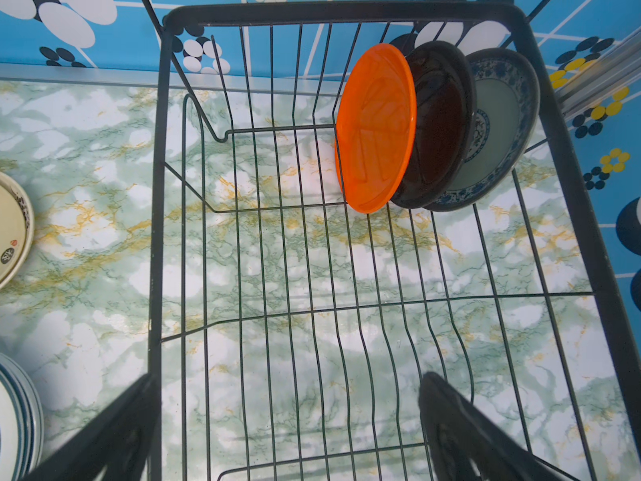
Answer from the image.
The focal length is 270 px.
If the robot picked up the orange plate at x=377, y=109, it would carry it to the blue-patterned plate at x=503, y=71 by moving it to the right in the frame.
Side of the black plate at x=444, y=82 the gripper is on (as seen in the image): left
